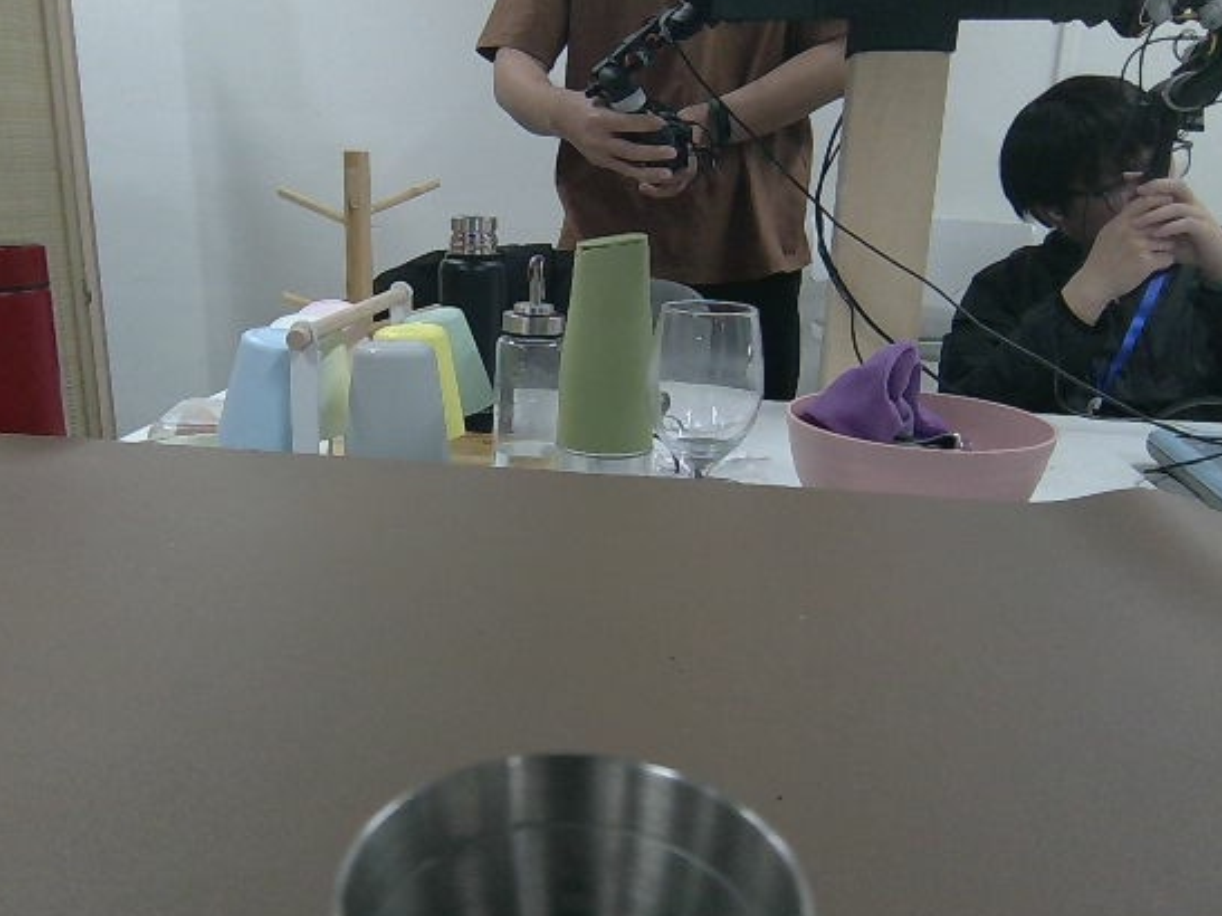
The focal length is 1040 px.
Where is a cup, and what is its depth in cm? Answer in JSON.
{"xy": [590, 874], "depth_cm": 12.4}
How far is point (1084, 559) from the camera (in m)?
0.503
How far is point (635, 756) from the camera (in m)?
0.334
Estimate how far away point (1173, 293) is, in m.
1.289
